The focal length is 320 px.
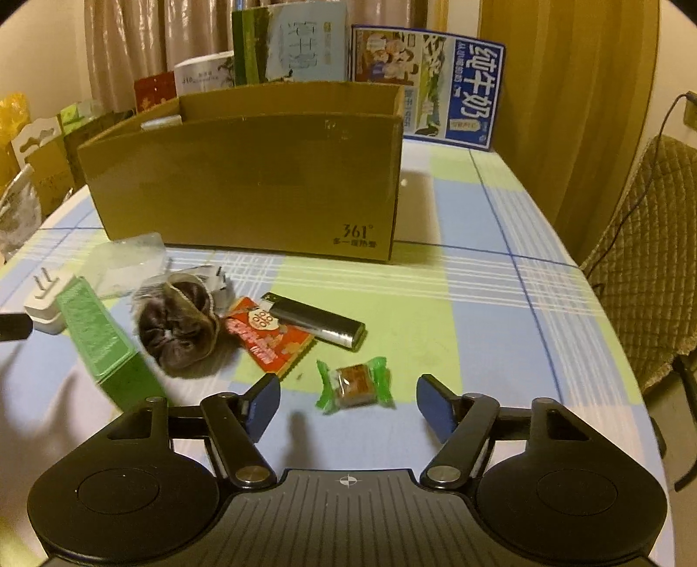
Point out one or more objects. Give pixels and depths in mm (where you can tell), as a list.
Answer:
- dark pouch [179,328]: 178 mm
- red snack packet [268,336]: 211 mm
- green-wrapped candy [353,384]: 184 mm
- dark lighter [314,321]: 225 mm
- quilted chair [645,258]

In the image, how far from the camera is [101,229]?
1.131 ft

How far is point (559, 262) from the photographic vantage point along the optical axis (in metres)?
0.302

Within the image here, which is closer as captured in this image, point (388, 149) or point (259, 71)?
point (388, 149)

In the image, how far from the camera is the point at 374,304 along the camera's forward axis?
253mm

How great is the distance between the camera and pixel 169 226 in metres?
0.290

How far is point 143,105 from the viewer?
1.628 feet

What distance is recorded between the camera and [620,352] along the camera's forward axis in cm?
21.1

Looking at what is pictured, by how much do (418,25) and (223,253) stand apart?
1.376 m

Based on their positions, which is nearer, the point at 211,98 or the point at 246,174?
the point at 246,174

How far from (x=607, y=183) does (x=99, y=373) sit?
3.413 feet

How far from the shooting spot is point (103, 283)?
25.9 centimetres

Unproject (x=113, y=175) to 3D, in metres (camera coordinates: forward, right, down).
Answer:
(0.249, -0.240, -0.128)

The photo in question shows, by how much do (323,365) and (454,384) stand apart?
85mm

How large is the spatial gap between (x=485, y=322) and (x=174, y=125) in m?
0.300

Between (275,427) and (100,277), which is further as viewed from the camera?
(100,277)

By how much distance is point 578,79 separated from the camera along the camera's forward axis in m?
0.470

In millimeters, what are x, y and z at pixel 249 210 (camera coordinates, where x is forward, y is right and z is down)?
(267, -87, -79)
